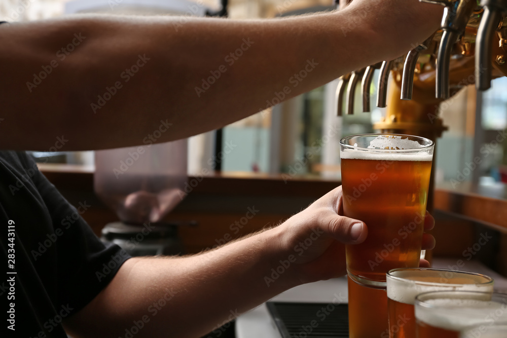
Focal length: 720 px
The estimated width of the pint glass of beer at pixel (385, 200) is 85 mm.
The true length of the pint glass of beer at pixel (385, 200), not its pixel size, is 160 mm.
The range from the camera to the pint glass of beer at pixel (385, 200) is 756 mm.
